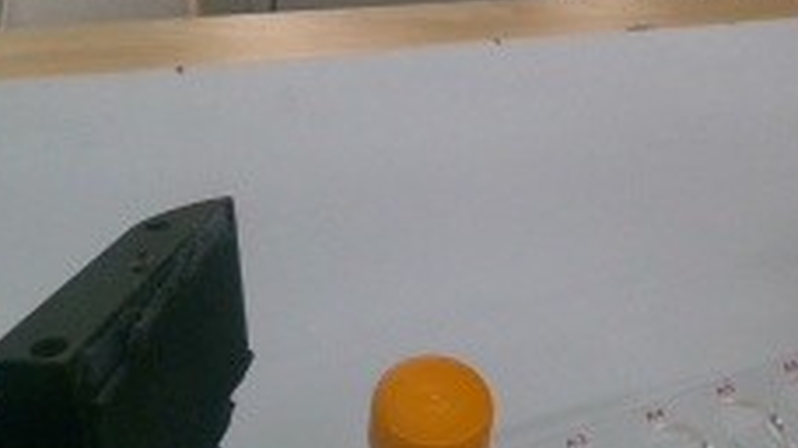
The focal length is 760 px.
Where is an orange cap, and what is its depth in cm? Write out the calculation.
Pixel: (428, 400)
Edge pixels: (374, 415), (489, 427)
Size in pixels = sqrt((489 - 374)^2 + (427 - 415)^2) = 116 px
True size: about 1.9 cm
Depth = focal length * true size / size in pixels = 760 * 1.9 / 116 = 12.4 cm
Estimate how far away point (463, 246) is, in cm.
34.1
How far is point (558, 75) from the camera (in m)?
0.476
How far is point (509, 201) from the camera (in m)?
0.371
